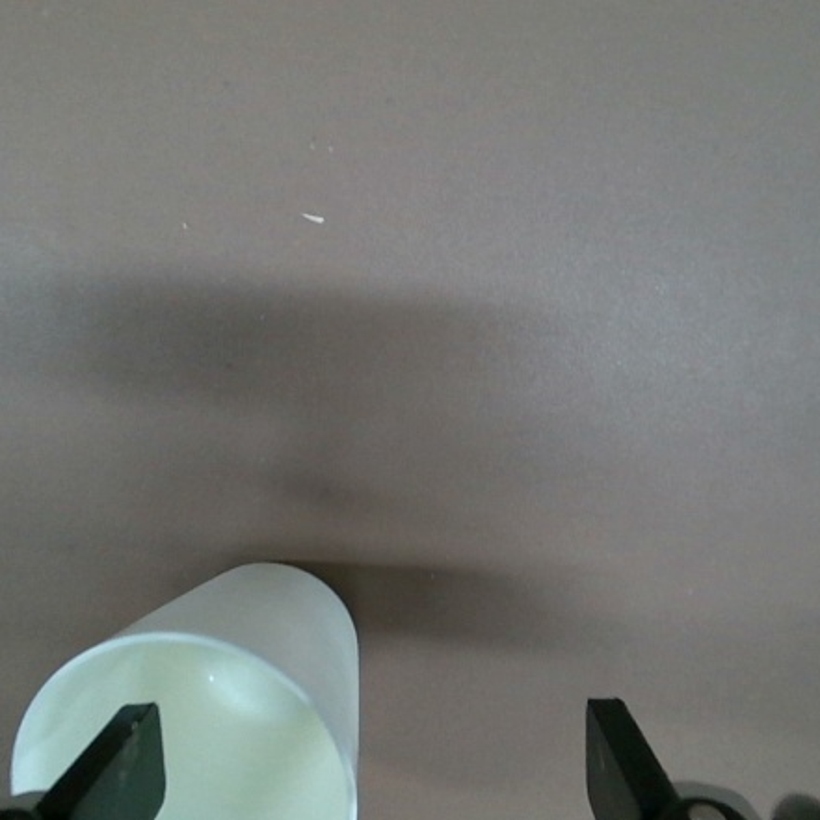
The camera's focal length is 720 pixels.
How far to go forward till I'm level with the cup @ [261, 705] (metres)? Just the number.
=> 0.068
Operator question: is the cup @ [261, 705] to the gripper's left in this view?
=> Yes
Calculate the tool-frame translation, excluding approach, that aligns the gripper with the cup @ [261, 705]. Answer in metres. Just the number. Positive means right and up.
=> (-0.041, -0.032)
